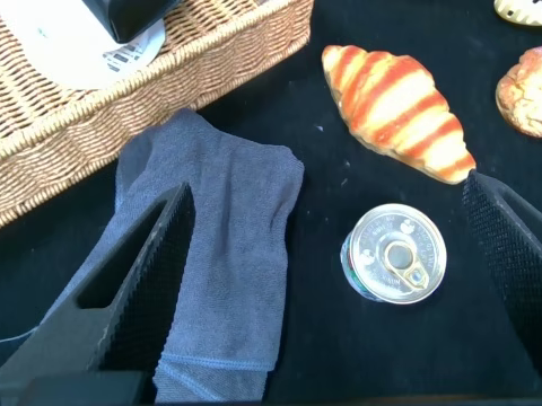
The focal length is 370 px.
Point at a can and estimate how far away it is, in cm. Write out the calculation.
Location: (392, 248)
Edge pixels: (393, 204), (393, 302)
Apparent span = 302 - 204 = 98 px
True span ≈ 6.5 cm
Depth = focal length · true span / apparent span = 370 · 6.5 / 98 = 24.5 cm
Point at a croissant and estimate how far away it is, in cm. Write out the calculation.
Location: (402, 123)
Edge pixels: (357, 47), (436, 179)
Apparent span = √((436 - 357)² + (179 - 47)²) = 154 px
True span ≈ 12.3 cm
Depth = focal length · true span / apparent span = 370 · 12.3 / 154 = 29.6 cm
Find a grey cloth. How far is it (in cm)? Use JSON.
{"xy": [242, 175], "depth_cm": 26.3}
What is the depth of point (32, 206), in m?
0.25
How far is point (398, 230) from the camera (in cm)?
24.6
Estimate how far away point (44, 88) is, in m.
0.27
